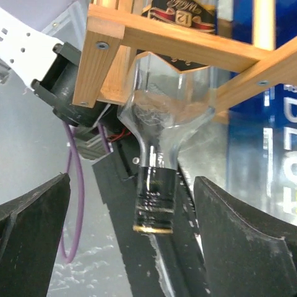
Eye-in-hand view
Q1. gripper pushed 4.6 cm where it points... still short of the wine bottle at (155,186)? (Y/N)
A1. N

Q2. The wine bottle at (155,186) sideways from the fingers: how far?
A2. Right: 16 mm

